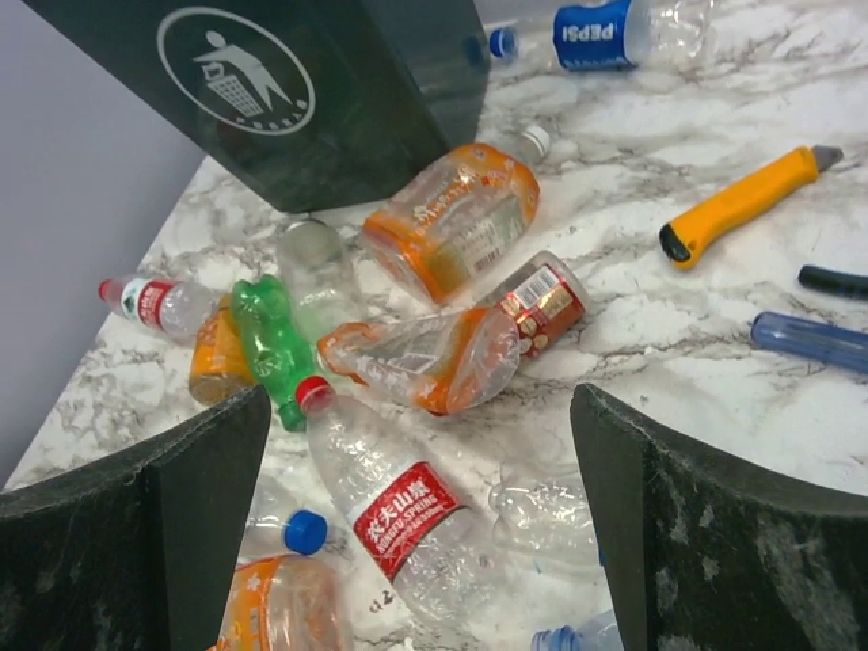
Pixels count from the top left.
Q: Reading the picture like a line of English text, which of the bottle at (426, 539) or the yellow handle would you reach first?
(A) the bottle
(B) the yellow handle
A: (A)
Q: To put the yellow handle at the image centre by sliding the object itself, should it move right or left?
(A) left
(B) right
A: (A)
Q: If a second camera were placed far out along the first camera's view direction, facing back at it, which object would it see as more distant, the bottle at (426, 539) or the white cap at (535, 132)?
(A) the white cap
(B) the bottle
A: (B)
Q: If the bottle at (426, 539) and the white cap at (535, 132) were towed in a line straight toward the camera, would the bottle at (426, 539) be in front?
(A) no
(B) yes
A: (B)
